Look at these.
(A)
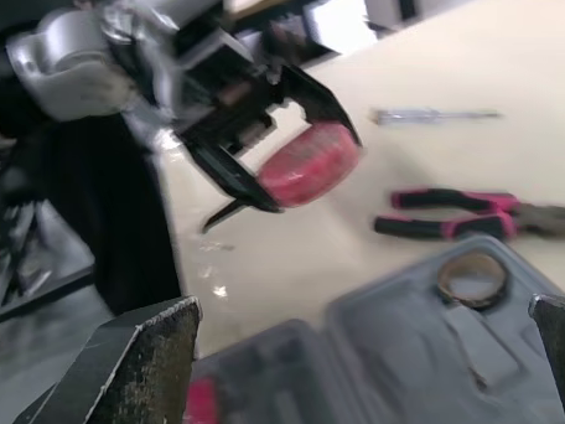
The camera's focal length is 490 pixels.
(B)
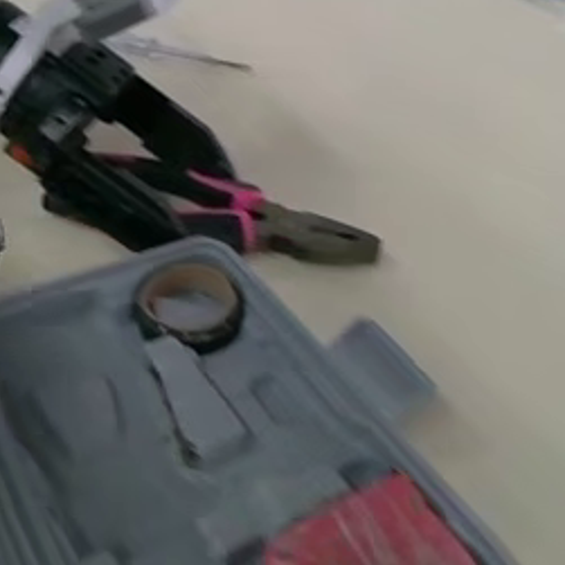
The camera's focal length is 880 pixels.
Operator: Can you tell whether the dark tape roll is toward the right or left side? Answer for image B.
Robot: left
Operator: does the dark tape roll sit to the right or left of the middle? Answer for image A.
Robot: right
